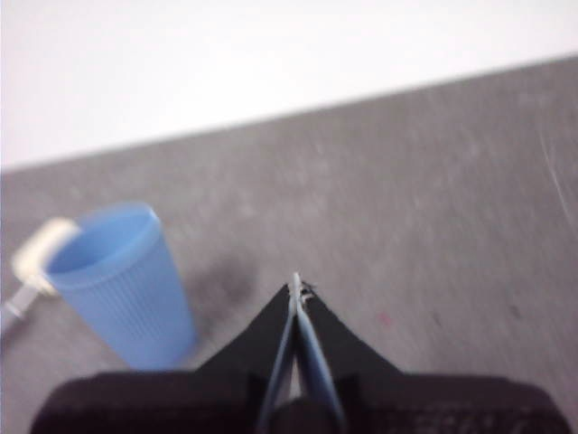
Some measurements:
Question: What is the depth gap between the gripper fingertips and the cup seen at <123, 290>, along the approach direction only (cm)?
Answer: 11.2 cm

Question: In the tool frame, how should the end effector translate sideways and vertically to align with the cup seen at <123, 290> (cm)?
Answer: 11.0 cm to the left and 6.7 cm down

